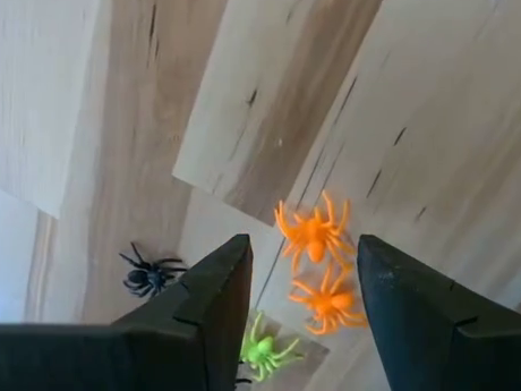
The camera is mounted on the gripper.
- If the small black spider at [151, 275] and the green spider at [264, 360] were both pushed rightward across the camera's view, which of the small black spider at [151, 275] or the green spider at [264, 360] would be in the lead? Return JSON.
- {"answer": "the green spider"}
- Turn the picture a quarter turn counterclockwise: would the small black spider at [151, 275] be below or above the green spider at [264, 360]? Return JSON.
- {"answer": "below"}
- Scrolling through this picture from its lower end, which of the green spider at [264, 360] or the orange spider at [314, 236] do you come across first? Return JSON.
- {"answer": "the green spider"}
